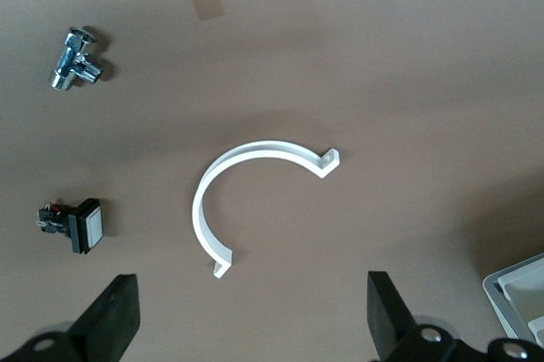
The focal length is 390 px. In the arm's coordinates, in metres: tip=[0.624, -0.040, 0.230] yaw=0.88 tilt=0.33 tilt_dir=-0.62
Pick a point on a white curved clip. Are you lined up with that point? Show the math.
White curved clip: pixel (321, 165)
Going straight down, the gripper lands at: (261, 100)
Offset right in the picture ≈ 0.058 m
Offset up in the picture ≈ -0.066 m
Picture right, in the arm's axes = (cos(yaw), sin(yaw)) = (cos(0.88), sin(0.88)) = (0.637, 0.771)
Picture up, in the arm's axes = (-sin(yaw), cos(yaw)) = (-0.771, 0.637)
Move = offset right * picture right + offset up * picture up = 0.058 * (0.637, 0.771) + (-0.066) * (-0.771, 0.637) = (0.088, 0.003) m
Goal = tip + move = (0.624, -0.040) + (0.088, 0.003) = (0.712, -0.037) m
Distance to move = sqrt(0.088^2 + 0.003^2) = 0.088 m
Lined up (within 0.02 m)? 0.088 >= 0.02, so no
